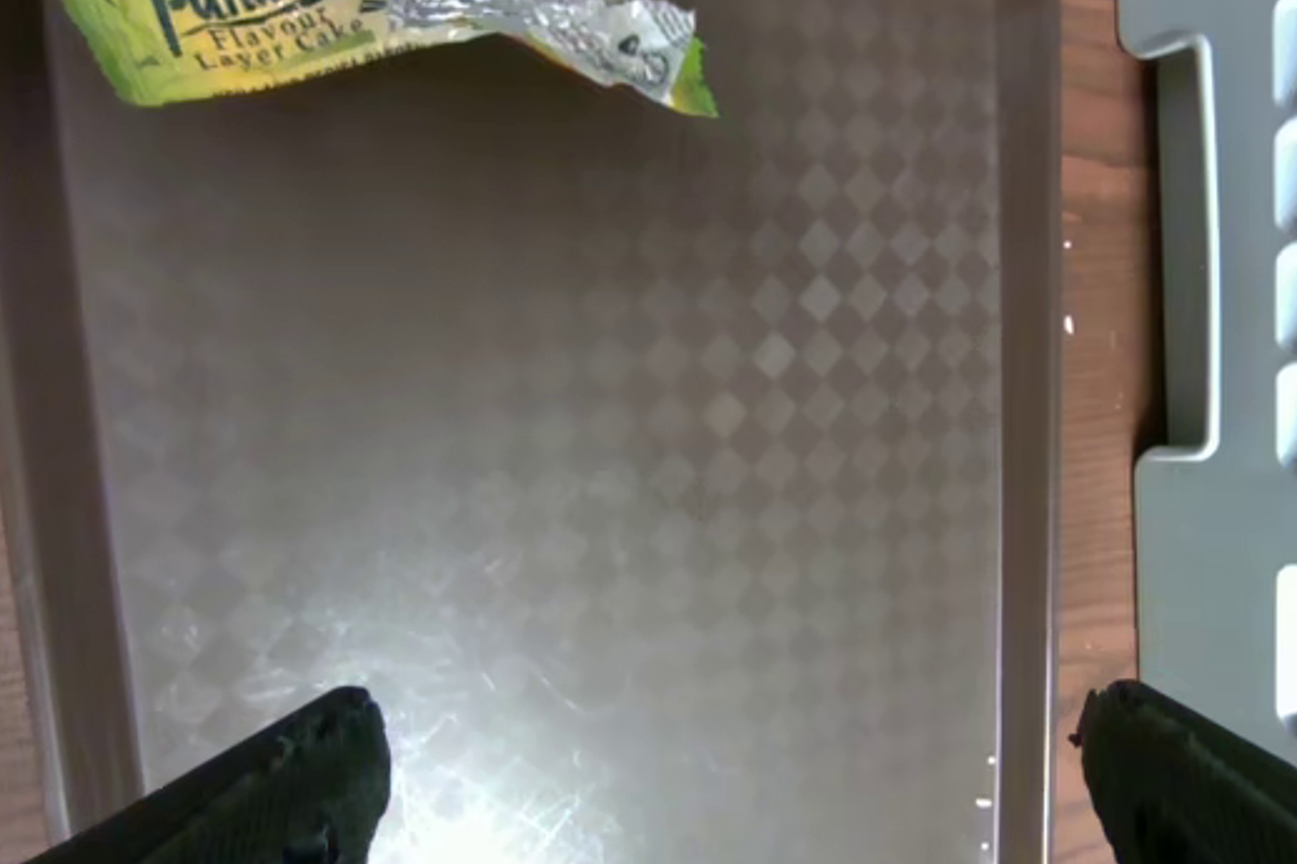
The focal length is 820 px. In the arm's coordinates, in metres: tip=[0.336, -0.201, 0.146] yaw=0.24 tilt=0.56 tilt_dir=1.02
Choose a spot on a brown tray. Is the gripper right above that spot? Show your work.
Brown tray: pixel (527, 379)
Going straight down, the gripper lands at: (511, 518)
Error right in the image ≈ 0.005 m
Error up in the image ≈ 0.040 m
Image right, in the arm's axes = (cos(yaw), sin(yaw)) = (cos(0.24), sin(0.24)) = (0.971, 0.238)
Image up, in the arm's axes = (-sin(yaw), cos(yaw)) = (-0.238, 0.971)
Move = error right · image right + error up · image up = 0.005 · (0.971, 0.238) + 0.040 · (-0.238, 0.971) = (-0.005, 0.040) m
New position = tip + move = (0.336, -0.201) + (-0.005, 0.040) = (0.331, -0.161) m
Length of the move = √((-0.005)² + 0.040²) = 0.040 m
Lined up (within 0.02 m)? 0.040 ≥ 0.02, so no
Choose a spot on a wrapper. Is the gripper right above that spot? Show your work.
Wrapper: pixel (186, 41)
Going straight down, the gripper lands at: (511, 518)
Error right in the image ≈ -0.074 m
Error up in the image ≈ 0.117 m
Image right, in the arm's axes = (cos(yaw), sin(yaw)) = (cos(0.24), sin(0.24)) = (0.971, 0.238)
Image up, in the arm's axes = (-sin(yaw), cos(yaw)) = (-0.238, 0.971)
Move = error right · image right + error up · image up = -0.074 · (0.971, 0.238) + 0.117 · (-0.238, 0.971) = (-0.100, 0.096) m
New position = tip + move = (0.336, -0.201) + (-0.100, 0.096) = (0.236, -0.105) m
Length of the move = √((-0.100)² + 0.096²) = 0.139 m
Lined up (within 0.02 m)? 0.139 ≥ 0.02, so no
